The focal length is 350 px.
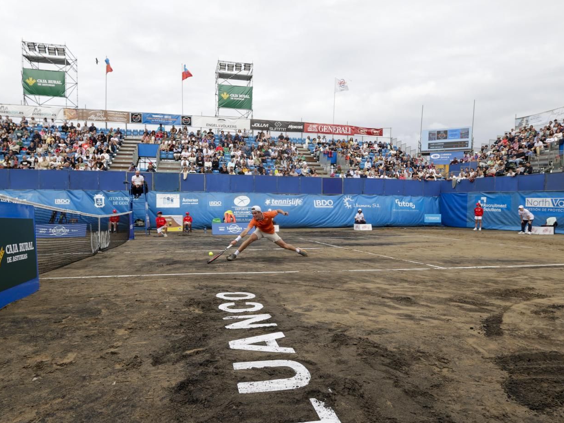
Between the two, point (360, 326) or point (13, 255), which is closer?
point (360, 326)

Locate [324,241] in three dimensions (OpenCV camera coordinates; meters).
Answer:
(1.98, 1.41, 16.72)

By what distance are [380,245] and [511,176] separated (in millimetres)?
16202

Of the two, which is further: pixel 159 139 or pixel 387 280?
pixel 159 139

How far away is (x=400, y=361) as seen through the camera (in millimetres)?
3452

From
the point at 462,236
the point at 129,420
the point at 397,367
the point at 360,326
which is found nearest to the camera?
the point at 129,420

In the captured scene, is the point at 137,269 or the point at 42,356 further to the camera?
the point at 137,269

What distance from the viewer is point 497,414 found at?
262cm

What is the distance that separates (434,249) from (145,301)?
11441mm

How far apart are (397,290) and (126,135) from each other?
106 feet

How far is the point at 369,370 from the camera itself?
3.24 m

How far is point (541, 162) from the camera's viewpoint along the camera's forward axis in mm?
26237

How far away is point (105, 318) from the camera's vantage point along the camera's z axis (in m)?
4.61

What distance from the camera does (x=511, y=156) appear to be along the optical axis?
3009 cm

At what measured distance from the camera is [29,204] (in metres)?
6.16

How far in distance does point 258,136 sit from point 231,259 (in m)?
27.5

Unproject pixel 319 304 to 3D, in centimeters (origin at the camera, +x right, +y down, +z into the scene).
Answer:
(57, 145, 544)

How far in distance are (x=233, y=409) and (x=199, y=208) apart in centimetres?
2082

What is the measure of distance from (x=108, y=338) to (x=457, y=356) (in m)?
3.77

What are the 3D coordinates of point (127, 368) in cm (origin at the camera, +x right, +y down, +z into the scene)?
(-144, 145, 318)

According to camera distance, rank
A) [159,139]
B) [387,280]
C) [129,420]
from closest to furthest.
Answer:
1. [129,420]
2. [387,280]
3. [159,139]

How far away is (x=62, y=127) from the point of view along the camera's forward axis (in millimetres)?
30117

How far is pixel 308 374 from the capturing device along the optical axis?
3.12 metres
